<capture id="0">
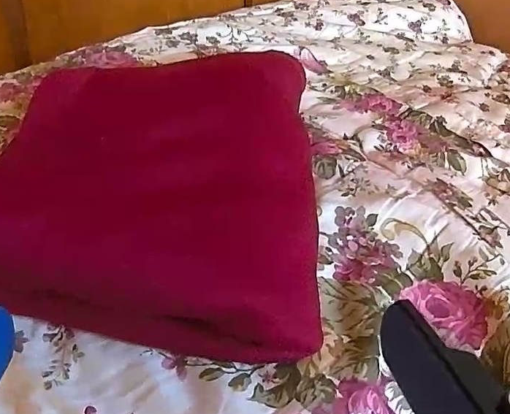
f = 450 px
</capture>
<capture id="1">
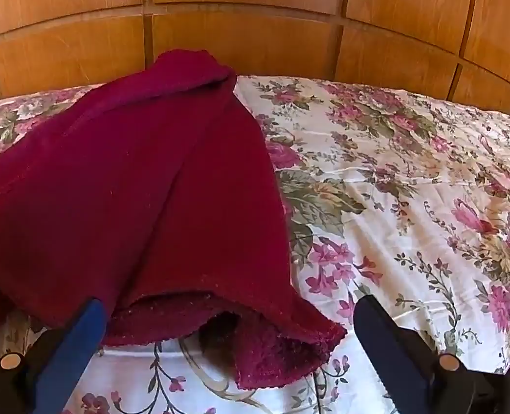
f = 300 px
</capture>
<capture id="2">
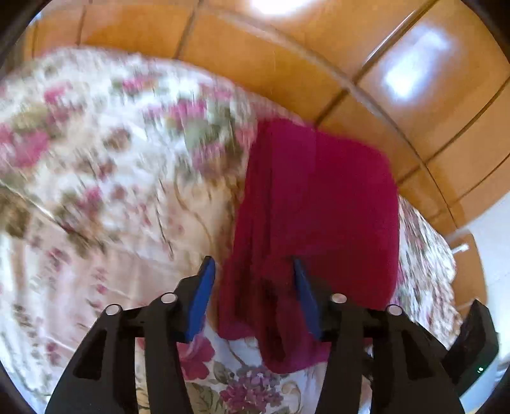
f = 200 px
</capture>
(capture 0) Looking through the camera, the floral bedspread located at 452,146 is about thirty-nine centimetres away.
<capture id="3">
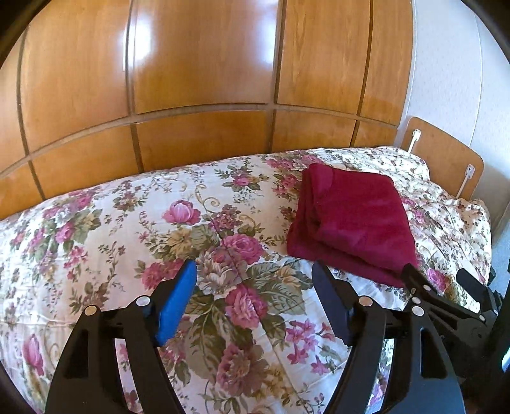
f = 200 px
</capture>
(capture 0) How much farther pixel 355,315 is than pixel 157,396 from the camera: four centimetres.
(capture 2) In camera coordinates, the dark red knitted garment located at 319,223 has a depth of fifteen centimetres.
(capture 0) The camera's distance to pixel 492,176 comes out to thirty-six centimetres.
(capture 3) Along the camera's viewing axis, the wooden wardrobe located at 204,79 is thirty-nine centimetres out.
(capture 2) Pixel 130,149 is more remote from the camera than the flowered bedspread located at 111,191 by three centimetres.
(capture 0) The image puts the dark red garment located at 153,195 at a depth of twenty-one centimetres.
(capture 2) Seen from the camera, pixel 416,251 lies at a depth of forty-two centimetres.
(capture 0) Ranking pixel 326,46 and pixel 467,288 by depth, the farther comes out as pixel 326,46.
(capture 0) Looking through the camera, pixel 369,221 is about thirty centimetres away.
